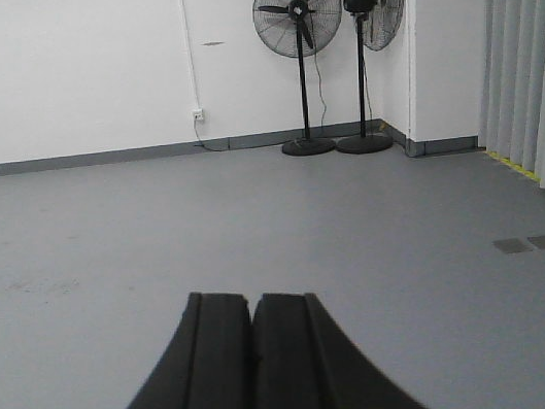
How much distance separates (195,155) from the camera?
3.834 meters

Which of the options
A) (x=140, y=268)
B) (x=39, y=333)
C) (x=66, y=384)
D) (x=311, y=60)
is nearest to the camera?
(x=66, y=384)

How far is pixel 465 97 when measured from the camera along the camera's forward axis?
3.113 meters

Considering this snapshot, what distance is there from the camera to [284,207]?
267.2 centimetres

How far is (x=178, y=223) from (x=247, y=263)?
640 mm

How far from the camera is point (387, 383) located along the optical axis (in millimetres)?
98

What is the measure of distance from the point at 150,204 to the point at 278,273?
1.194 meters

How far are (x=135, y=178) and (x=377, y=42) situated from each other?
1862 mm

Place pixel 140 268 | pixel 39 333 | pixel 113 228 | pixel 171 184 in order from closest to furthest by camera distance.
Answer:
1. pixel 39 333
2. pixel 140 268
3. pixel 113 228
4. pixel 171 184

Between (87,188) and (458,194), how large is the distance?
2291mm

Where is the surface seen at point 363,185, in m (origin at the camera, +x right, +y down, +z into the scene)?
(0.503, -0.103, 2.863)

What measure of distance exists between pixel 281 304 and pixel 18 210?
10.942 feet

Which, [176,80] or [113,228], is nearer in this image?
[113,228]

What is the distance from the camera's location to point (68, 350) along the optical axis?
168.1cm

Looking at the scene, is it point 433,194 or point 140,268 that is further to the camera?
point 433,194

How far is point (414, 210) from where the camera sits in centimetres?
246.8

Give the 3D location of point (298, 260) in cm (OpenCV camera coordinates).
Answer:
(10.5, 23.1, 211.8)

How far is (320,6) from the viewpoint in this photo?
3.492 meters

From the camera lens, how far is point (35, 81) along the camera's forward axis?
3620 mm

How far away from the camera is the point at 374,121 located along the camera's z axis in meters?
3.861

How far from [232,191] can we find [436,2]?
157.1 centimetres

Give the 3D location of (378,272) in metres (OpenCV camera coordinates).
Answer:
(0.400, 0.258, 1.961)
